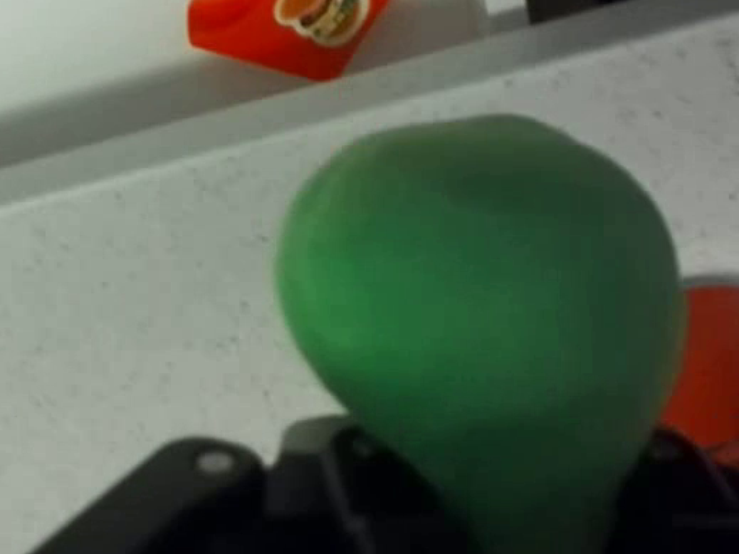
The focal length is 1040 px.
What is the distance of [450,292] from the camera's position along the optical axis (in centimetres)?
12.6

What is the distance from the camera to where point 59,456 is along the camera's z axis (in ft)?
1.28

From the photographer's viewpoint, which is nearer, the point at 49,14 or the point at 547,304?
the point at 547,304

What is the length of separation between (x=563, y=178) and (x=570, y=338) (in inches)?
0.82

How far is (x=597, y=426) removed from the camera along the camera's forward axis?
0.424ft

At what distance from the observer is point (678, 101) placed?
1.042ft

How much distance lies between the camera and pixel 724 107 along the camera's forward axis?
320mm

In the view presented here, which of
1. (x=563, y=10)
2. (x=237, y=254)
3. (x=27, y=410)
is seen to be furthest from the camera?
(x=563, y=10)

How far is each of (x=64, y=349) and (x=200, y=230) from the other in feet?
0.23

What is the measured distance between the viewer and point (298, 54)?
450mm

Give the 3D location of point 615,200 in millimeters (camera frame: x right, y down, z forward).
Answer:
(30, -10, 135)

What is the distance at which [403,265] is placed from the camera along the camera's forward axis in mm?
127

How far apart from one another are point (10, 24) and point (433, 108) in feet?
0.79

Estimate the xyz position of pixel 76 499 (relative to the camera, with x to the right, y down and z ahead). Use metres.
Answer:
(-0.116, 0.088, 0.403)

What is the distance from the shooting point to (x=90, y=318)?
1.160ft

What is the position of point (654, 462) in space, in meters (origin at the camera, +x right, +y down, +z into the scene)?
(0.034, 0.022, 0.132)

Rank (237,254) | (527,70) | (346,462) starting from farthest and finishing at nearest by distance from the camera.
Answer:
(237,254), (527,70), (346,462)

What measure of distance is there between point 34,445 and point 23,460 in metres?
0.01

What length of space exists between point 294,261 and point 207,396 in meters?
0.25

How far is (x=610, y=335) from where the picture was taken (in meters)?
0.13

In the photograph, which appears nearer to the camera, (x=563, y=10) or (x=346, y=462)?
(x=346, y=462)

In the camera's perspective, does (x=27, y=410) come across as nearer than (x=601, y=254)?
No
